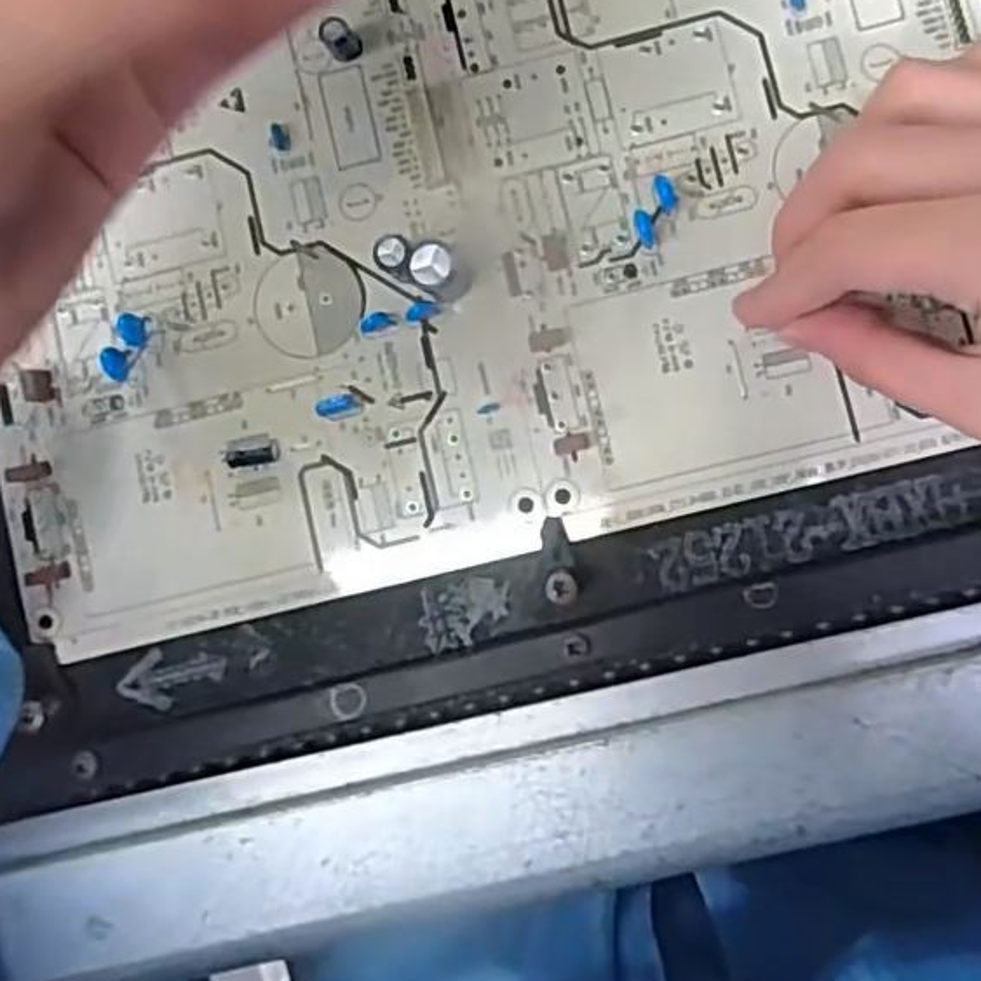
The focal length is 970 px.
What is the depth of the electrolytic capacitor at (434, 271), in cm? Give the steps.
Endpoints: (438, 241), (438, 302)
Actual span ≈ 1.6 cm
Span in pixels = 302 - 241 = 61 px
Distance = focal length * actual span / span in pixels = 970 * 1.6 / 61 = 25.4 cm
